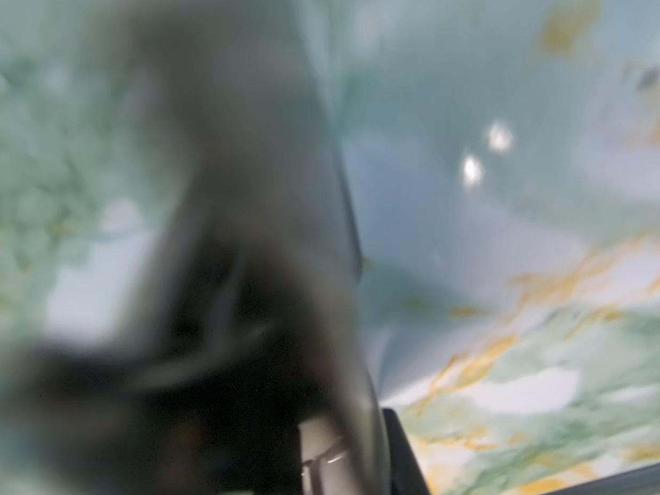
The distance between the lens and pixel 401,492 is 64 mm.
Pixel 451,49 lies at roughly 60 mm from the camera.
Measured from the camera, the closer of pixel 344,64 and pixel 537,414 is pixel 344,64.
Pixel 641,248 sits 77 mm from the camera.
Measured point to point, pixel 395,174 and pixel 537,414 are 83 mm apart.
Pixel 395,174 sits 72 mm from the camera.
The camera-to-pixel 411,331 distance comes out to 91 mm.
